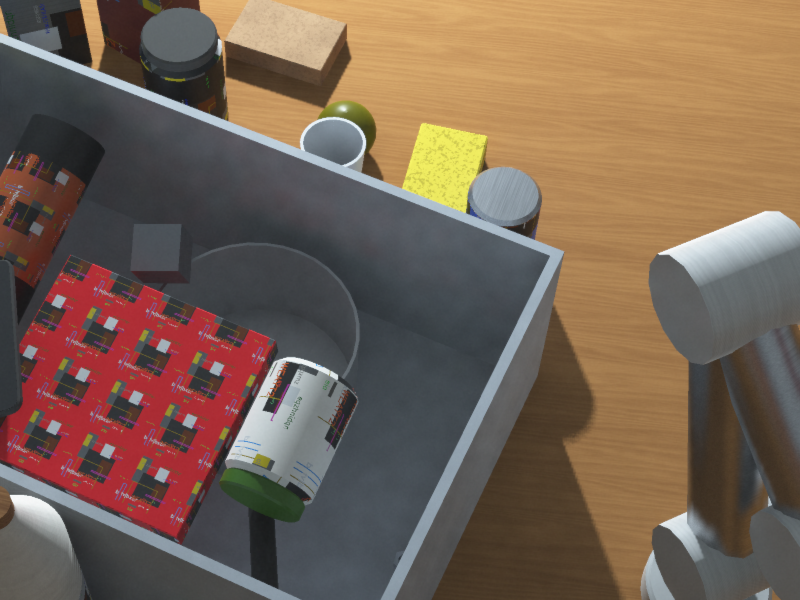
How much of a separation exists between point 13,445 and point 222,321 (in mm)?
211

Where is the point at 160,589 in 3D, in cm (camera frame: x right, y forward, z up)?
(-19.9, 126.5, -24.0)

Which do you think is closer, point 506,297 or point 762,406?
point 762,406

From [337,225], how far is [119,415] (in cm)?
28.2

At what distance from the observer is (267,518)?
1.293 m

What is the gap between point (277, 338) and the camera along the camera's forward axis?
5.050 ft

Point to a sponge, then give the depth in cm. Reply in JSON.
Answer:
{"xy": [445, 165], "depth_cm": 162.3}

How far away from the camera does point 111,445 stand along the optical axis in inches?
52.05

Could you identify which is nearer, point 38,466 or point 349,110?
point 38,466

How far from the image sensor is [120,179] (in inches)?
61.64

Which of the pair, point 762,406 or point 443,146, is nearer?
point 762,406

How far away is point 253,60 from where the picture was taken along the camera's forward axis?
5.694 feet

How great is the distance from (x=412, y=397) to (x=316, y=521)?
0.163 metres

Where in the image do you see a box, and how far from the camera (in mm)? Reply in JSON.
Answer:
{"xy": [286, 40], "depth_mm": 1729}

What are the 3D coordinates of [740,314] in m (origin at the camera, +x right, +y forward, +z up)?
(0.244, 1.092, -0.010)

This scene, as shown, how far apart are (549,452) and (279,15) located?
2.010 feet

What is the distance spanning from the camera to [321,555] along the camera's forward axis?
1418 mm

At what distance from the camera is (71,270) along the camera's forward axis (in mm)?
1384

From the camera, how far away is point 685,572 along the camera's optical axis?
1.299 m
